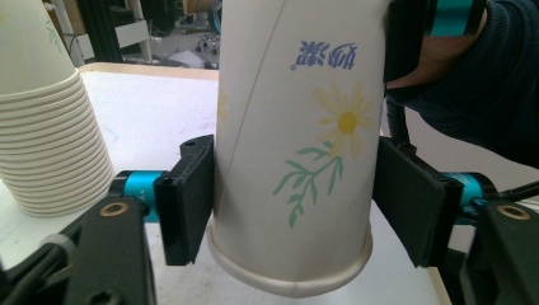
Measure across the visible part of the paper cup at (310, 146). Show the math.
Actual size ≈ 5.0 cm
Endpoints: (216, 140), (375, 151)
Size in pixels = √((375 − 216)² + (151 − 140)²) = 159 px
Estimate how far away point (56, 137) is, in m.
0.192
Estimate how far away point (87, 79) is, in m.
0.483
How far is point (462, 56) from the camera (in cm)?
19.3
